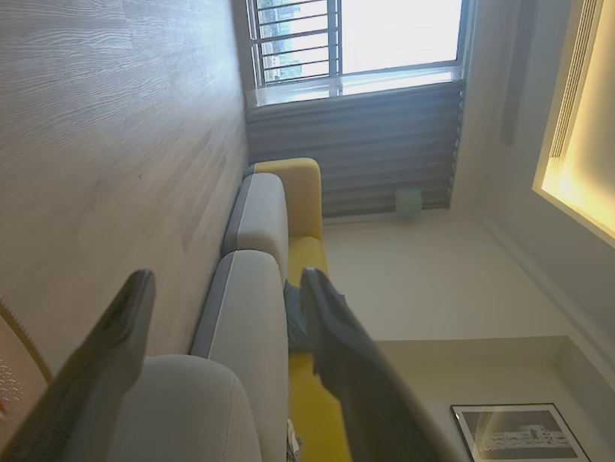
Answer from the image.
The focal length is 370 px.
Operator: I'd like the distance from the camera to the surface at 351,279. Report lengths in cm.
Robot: It's about 317.4 cm away.
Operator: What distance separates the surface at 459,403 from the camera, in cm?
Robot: Depth: 256.3 cm.
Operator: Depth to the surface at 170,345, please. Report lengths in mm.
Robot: The depth is 1209 mm.
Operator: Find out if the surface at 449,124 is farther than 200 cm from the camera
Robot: Yes.
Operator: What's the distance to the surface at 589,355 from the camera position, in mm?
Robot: 2594 mm.
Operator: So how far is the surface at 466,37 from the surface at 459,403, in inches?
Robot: ~116.0 in
